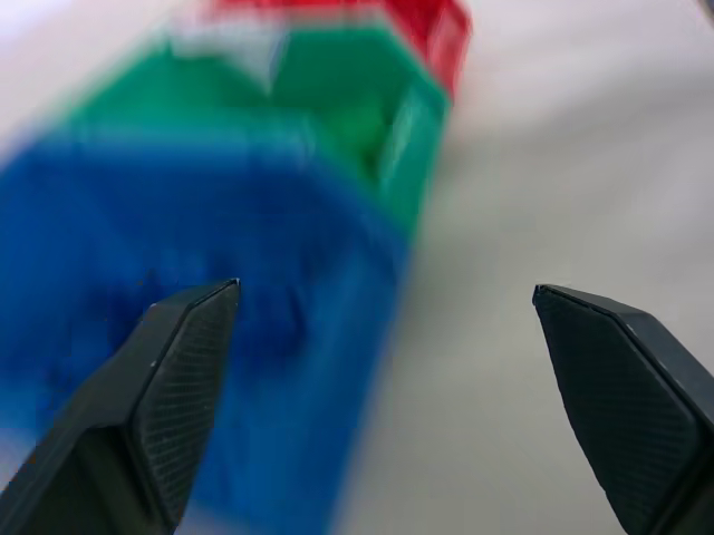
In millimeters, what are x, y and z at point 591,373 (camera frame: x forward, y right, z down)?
(77, 42, 19)

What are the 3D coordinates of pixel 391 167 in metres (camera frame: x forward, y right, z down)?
(0.207, 0.017, -0.048)

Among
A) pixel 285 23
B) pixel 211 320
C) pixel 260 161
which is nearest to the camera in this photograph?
pixel 211 320

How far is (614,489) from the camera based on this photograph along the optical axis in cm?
7.0

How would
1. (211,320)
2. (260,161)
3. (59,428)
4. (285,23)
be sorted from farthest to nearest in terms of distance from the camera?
(285,23) > (260,161) > (211,320) > (59,428)

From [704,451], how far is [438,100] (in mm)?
241

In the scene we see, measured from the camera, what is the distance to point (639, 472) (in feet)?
0.211

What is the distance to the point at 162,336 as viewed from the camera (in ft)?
0.221

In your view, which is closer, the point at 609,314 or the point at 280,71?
the point at 609,314

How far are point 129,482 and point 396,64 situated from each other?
25.1 centimetres

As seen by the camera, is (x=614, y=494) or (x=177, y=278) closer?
(x=614, y=494)

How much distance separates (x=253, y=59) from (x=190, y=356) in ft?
0.847

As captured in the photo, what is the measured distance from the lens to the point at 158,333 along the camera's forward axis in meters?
0.068

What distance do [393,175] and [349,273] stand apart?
61 mm

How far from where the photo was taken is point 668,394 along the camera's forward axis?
61mm

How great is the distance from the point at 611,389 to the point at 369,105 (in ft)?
0.775

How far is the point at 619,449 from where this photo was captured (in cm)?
6.8

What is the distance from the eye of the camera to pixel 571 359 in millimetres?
84

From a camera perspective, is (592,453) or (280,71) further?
(280,71)

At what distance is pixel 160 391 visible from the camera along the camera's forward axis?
0.201ft

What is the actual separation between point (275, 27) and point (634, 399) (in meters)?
0.276

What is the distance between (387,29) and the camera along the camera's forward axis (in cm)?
24.7

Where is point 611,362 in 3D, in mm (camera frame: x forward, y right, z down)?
(71, 42, 15)
